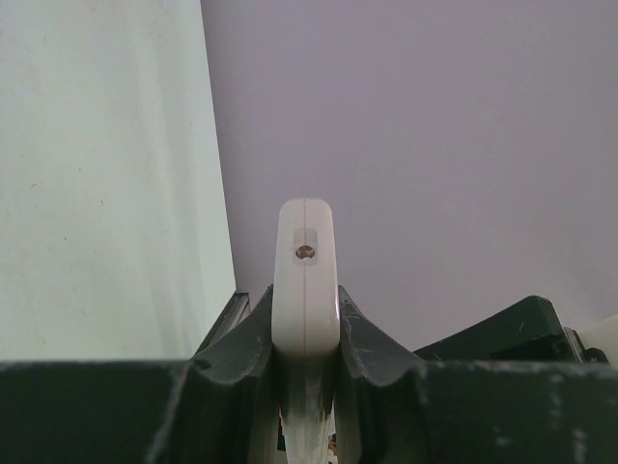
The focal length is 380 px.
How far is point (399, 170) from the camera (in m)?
0.714
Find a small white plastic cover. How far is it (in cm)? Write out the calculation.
Position in the image: (305, 300)
Edge pixels: (274, 279), (336, 279)
Apparent size = 336 - 274 = 62 px
Real size ≈ 1.6 cm
Distance from the camera = focal length · real size / apparent size = 380 · 1.6 / 62 = 9.8 cm
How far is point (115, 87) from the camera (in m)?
0.330
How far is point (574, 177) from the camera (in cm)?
69.9
